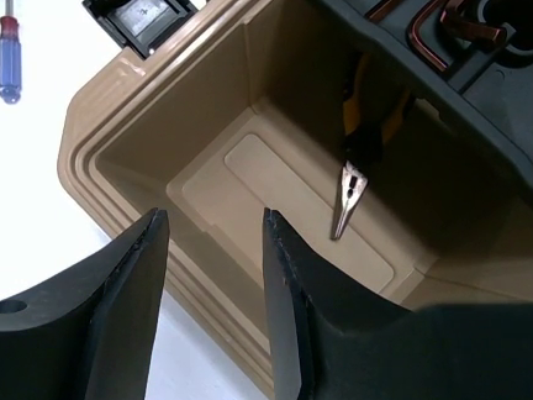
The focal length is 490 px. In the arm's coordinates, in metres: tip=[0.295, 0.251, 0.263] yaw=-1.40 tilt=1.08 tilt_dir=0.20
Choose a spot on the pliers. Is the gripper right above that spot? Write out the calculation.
Pliers: at (364, 138)
Going straight down, the gripper lands at: (243, 245)
Error right in the picture ≈ 0.099 m
Error up in the picture ≈ 0.084 m
Picture right, in the arm's axes = (cos(yaw), sin(yaw)) = (cos(-1.40), sin(-1.40)) = (0.170, -0.985)
Picture up, in the arm's axes = (-sin(yaw), cos(yaw)) = (0.985, 0.170)
Move = error right * picture right + error up * picture up = 0.099 * (0.170, -0.985) + 0.084 * (0.985, 0.170) = (0.100, -0.083) m
Goal = tip + move = (0.295, 0.251) + (0.100, -0.083) = (0.395, 0.168) m
Length of the move = sqrt(0.100^2 + (-0.083)^2) = 0.130 m
Lined up (within 0.02 m)? 0.130 >= 0.02, so no
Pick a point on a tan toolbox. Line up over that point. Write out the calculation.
Tan toolbox: at (216, 129)
Going straight down, the gripper lands at: (243, 245)
Error right in the picture ≈ -0.020 m
Error up in the picture ≈ 0.089 m
Picture right, in the arm's axes = (cos(yaw), sin(yaw)) = (cos(-1.40), sin(-1.40)) = (0.170, -0.985)
Picture up, in the arm's axes = (-sin(yaw), cos(yaw)) = (0.985, 0.170)
Move = error right * picture right + error up * picture up = -0.020 * (0.170, -0.985) + 0.089 * (0.985, 0.170) = (0.084, 0.035) m
Goal = tip + move = (0.295, 0.251) + (0.084, 0.035) = (0.379, 0.286) m
Length of the move = sqrt(0.084^2 + 0.035^2) = 0.091 m
Already lined up (within 0.02 m)? 0.091 >= 0.02, so no
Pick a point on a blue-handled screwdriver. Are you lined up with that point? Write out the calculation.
Blue-handled screwdriver: at (8, 40)
Going straight down, the gripper lands at: (243, 245)
Error right in the picture ≈ -0.205 m
Error up in the picture ≈ 0.174 m
Picture right, in the arm's axes = (cos(yaw), sin(yaw)) = (cos(-1.40), sin(-1.40)) = (0.170, -0.985)
Picture up, in the arm's axes = (-sin(yaw), cos(yaw)) = (0.985, 0.170)
Move = error right * picture right + error up * picture up = -0.205 * (0.170, -0.985) + 0.174 * (0.985, 0.170) = (0.137, 0.232) m
Goal = tip + move = (0.295, 0.251) + (0.137, 0.232) = (0.432, 0.483) m
Length of the move = sqrt(0.137^2 + 0.232^2) = 0.269 m
Lined up (within 0.02 m)? 0.269 >= 0.02, so no
